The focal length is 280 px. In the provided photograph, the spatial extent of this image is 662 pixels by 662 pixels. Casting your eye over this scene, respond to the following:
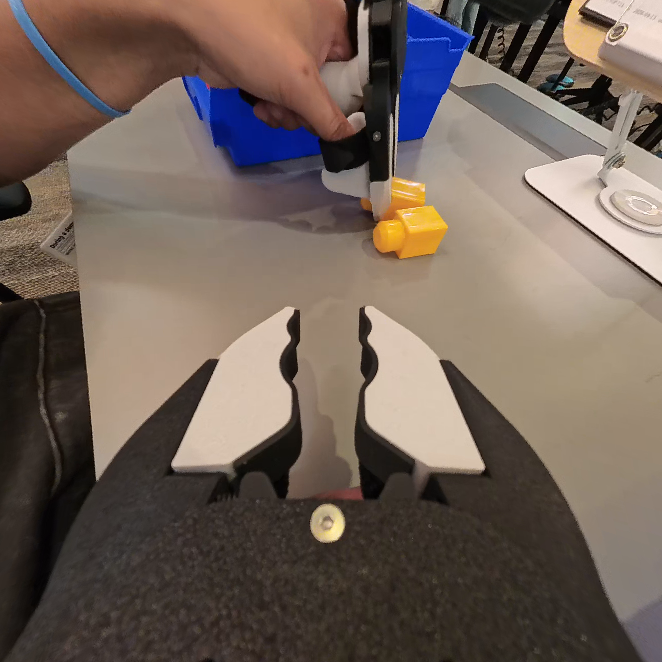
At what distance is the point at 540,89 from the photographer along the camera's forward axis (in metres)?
2.495

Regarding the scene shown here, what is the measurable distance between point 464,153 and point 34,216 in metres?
1.725

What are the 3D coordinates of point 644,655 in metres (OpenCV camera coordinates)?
(0.153, 0.159, 0.136)

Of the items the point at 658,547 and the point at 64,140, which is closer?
the point at 658,547

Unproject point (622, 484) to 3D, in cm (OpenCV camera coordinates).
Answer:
(18.5, 9.7, 17.6)

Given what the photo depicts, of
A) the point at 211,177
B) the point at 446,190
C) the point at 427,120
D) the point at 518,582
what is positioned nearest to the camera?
the point at 518,582

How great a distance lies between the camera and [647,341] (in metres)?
0.238

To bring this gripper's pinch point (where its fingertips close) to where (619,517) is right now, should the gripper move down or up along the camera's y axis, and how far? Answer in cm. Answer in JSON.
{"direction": "down", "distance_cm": 12.1}

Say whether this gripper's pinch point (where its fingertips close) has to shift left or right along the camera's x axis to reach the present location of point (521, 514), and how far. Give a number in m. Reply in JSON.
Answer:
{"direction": "right", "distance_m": 0.038}

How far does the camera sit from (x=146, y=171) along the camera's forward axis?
0.297m

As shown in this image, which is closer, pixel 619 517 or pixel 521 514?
pixel 521 514

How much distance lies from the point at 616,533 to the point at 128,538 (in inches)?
9.64

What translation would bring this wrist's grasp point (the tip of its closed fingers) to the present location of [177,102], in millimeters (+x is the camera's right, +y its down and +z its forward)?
(-208, -301, 234)

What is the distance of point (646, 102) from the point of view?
2.117 meters

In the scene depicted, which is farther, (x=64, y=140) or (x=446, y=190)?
(x=446, y=190)

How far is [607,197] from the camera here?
0.336 metres

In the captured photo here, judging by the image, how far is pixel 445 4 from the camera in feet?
3.315

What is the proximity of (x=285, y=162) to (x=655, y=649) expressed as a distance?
45.9 cm

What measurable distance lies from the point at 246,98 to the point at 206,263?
13.3cm

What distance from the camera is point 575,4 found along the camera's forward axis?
262 mm

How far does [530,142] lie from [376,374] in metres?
0.520

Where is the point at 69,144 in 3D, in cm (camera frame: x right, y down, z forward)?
(-20.9, -14.9, 22.2)

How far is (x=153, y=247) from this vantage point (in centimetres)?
24.3

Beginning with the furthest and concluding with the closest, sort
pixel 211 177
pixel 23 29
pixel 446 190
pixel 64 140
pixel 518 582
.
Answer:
pixel 446 190
pixel 211 177
pixel 64 140
pixel 23 29
pixel 518 582

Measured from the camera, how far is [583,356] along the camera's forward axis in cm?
22.4

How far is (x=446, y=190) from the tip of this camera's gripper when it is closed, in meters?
0.279

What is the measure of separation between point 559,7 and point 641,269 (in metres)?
2.670
